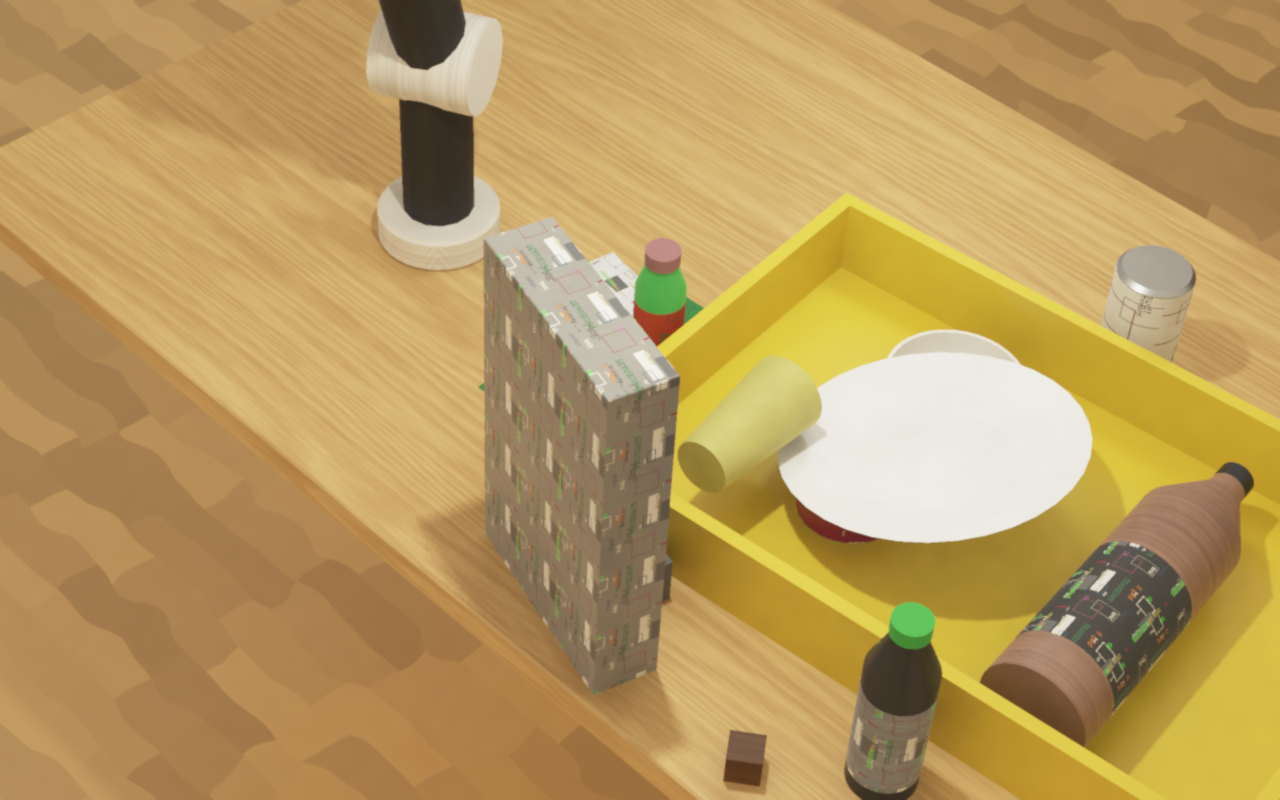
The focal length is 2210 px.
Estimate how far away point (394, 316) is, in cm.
193.0
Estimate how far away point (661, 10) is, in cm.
228.0
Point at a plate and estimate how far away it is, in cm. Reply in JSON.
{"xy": [938, 448], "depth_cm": 176.3}
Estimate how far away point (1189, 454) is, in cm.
184.6
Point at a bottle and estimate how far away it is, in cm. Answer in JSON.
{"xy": [1124, 605], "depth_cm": 161.2}
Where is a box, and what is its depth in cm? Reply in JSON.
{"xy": [576, 451], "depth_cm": 150.9}
